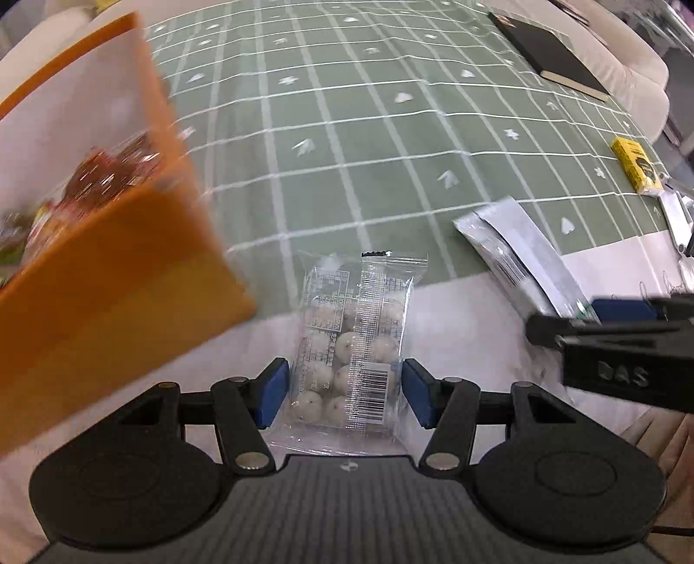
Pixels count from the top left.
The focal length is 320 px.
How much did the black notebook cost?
The photo can't show what the notebook cost, so I can't tell.
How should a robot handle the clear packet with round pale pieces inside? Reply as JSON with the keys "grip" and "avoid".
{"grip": "close gently on both sides of the packet", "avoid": "squeezing hard enough to crush the contents or tear the wrapper"}
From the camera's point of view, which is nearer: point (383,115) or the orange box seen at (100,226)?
The orange box seen at (100,226).
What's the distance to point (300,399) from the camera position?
~14 centimeters.
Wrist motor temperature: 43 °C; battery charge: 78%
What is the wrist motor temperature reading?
The wrist motor temperature is 43 °C.
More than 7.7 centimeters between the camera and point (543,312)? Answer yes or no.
Yes.
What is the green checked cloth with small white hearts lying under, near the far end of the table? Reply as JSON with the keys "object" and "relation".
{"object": "black notebook", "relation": "on top of the cloth"}
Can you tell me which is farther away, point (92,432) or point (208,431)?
Point (208,431).
